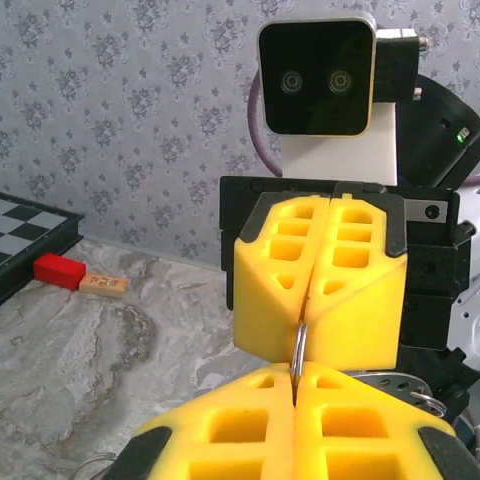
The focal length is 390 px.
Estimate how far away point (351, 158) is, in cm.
17.1
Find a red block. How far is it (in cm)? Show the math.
Pixel: (58, 270)
Opposite edges: (34, 263), (82, 277)
Size in pixels = √((82 − 34)² + (277 − 263)²) = 50 px
Physical size ≈ 6.7 cm
Distance from the camera = focal length × physical size ÷ size in pixels = 390 × 6.7 ÷ 50 = 52.3 cm
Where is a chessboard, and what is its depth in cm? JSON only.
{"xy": [9, 230], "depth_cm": 56.6}
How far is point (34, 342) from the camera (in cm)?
46.5
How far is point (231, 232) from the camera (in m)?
0.174
